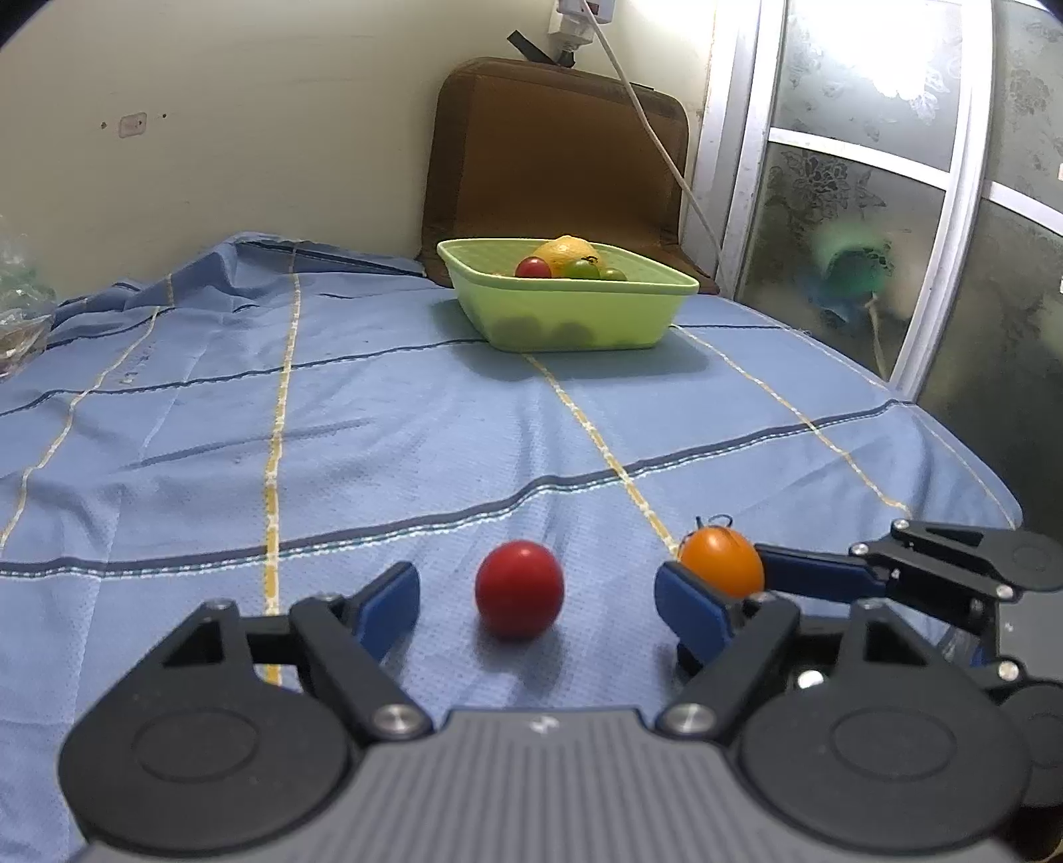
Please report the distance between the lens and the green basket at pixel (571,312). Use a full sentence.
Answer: From the lens, the green basket at pixel (571,312) is about 0.304 m away.
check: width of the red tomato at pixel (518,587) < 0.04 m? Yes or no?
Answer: yes
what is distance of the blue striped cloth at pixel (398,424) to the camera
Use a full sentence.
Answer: The blue striped cloth at pixel (398,424) appears at a camera distance of 0.232 m.
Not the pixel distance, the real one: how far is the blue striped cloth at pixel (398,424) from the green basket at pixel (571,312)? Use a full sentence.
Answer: Measured point to point, the blue striped cloth at pixel (398,424) and the green basket at pixel (571,312) are 0.136 m apart.
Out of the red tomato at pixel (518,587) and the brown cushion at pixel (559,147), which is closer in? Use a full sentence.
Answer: Looking at the red tomato at pixel (518,587) and the brown cushion at pixel (559,147), the camera sits closer to the red tomato.
